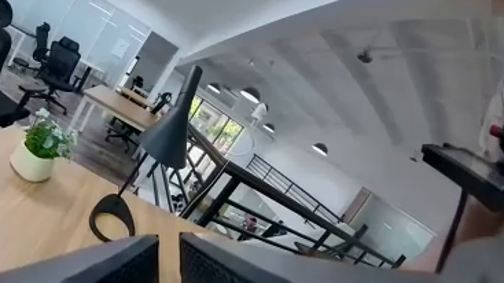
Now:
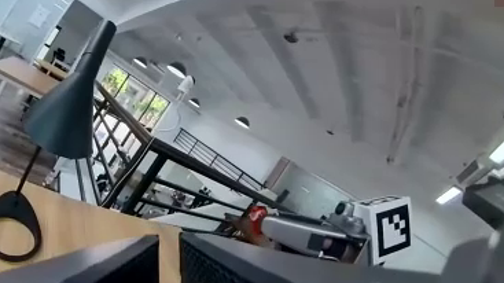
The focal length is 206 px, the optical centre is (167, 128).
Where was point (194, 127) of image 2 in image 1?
[268, 153]
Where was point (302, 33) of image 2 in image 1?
[377, 51]
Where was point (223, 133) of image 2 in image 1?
[299, 161]
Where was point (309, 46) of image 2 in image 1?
[385, 64]
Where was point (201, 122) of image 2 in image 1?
[275, 149]
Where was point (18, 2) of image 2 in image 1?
[101, 35]
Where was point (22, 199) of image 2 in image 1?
[121, 201]
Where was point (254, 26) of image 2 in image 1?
[328, 47]
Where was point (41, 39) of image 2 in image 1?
[123, 68]
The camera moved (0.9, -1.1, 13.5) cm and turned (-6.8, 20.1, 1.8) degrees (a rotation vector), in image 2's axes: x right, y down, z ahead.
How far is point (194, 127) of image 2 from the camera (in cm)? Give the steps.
In image 1: (268, 153)
Lens distortion: too large to triangulate
Depth ≈ 690.9 cm
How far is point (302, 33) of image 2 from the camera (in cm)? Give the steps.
In image 1: (377, 51)
Lens distortion: too large to triangulate
Depth ≈ 267.9 cm
